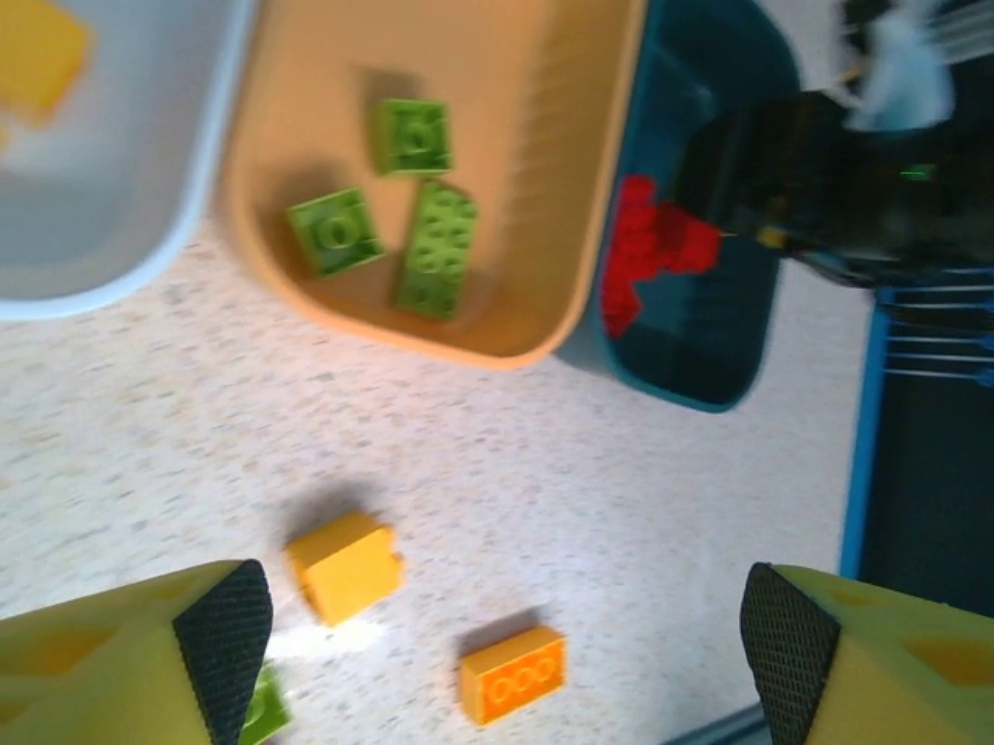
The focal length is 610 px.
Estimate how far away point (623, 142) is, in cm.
29.6
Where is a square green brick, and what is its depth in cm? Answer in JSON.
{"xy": [333, 225], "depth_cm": 25.6}
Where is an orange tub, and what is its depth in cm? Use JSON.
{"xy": [530, 73], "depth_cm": 33.2}
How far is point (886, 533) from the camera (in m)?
0.66
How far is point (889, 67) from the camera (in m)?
0.27
